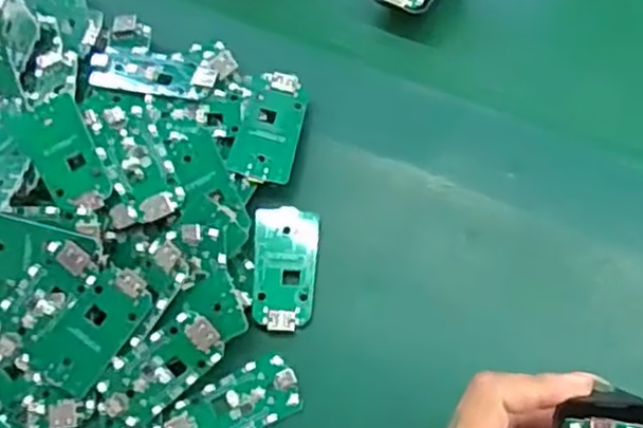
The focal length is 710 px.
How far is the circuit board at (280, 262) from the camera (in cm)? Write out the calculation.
Edge pixels: (288, 206), (282, 333)
Real size ≈ 6.4 cm
Apparent size = √((288 − 282)² + (333 − 206)²) = 127 px
Depth = focal length × real size / apparent size = 710 × 6.4 / 127 = 35.8 cm
